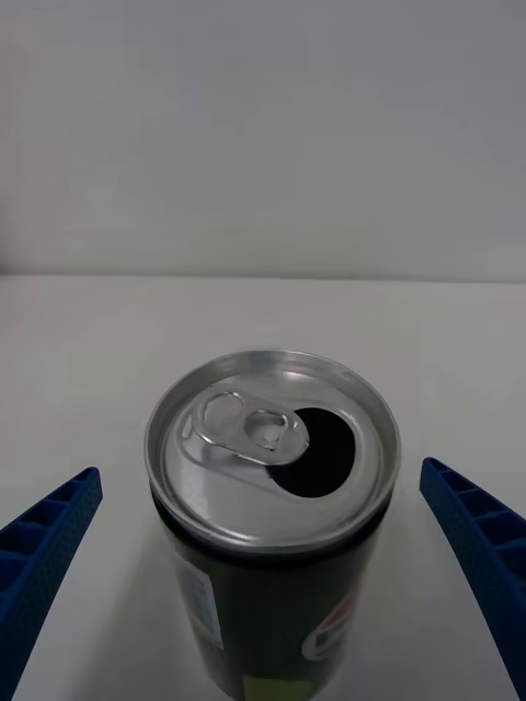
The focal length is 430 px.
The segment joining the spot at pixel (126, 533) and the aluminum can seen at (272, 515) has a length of 0.127m.
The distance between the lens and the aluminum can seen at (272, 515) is 0.077m.
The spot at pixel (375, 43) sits 0.256m from the camera.
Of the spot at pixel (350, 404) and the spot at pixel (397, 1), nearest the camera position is the spot at pixel (350, 404).
